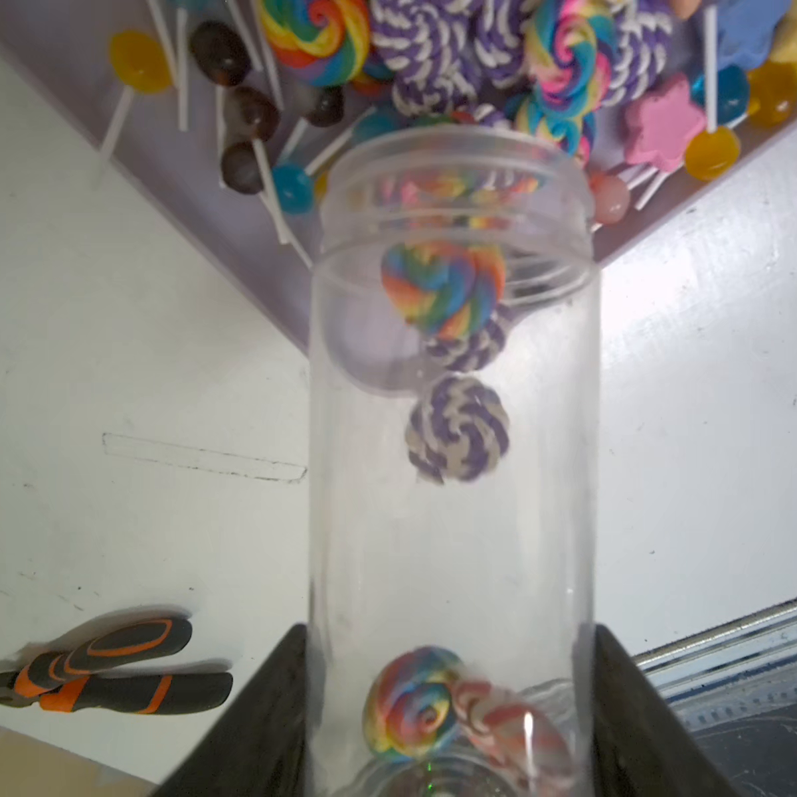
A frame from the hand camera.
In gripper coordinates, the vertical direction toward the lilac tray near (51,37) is up.
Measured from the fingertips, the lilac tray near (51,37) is 189 mm away.
